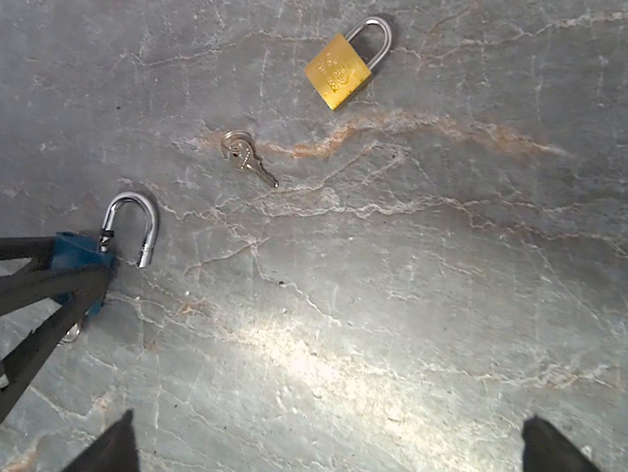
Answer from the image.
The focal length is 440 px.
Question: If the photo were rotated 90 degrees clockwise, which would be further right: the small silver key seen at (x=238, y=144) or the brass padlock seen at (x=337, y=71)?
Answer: the brass padlock

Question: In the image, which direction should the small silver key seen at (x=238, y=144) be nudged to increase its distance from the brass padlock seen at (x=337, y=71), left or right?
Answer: left

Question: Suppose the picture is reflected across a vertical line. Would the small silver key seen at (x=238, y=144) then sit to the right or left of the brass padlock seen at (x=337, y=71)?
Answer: right

